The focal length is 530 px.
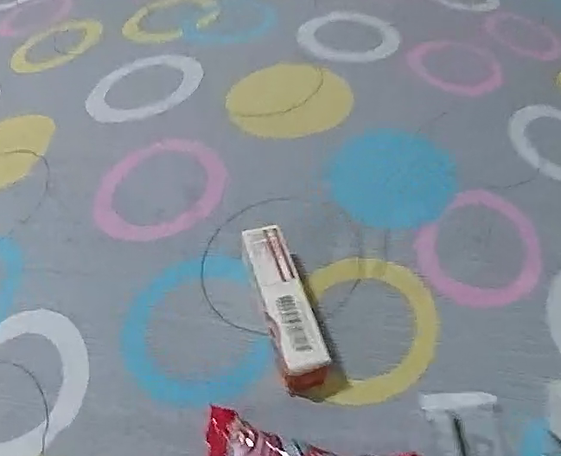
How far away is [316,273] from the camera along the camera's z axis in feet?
1.151

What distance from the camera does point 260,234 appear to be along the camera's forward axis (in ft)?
1.082

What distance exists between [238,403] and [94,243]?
0.526 ft

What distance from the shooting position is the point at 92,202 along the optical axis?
1.285 feet

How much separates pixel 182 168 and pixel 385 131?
6.56 inches

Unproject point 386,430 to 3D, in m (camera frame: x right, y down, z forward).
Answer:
(0.061, 0.115, 0.285)

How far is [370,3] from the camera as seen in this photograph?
58.1 centimetres

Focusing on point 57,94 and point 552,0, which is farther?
point 552,0

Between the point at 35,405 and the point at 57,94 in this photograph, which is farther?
the point at 57,94

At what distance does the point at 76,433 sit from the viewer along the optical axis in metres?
0.282

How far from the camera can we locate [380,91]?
473 mm

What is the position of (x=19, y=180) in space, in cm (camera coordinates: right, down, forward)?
(-21.8, -5.2, 41.2)

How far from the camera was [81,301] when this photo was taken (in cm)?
33.8

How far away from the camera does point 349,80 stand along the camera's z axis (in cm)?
48.2

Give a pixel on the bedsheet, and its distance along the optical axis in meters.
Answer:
[176, 158], 0.417 meters

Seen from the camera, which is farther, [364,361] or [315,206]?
[315,206]

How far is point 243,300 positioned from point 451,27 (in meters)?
0.418
